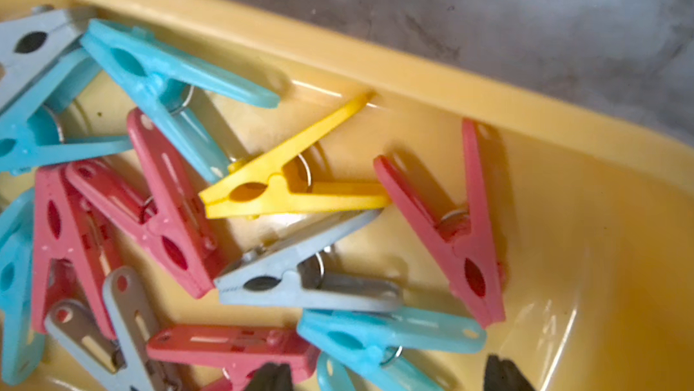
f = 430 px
1. Which half, top or bottom, does the red clothespin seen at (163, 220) occupy after the frame is given a three-quarter turn anticlockwise?
top
2. Which half of a non-mirrored copy of this photo contains the red clothespin, left or right?
left
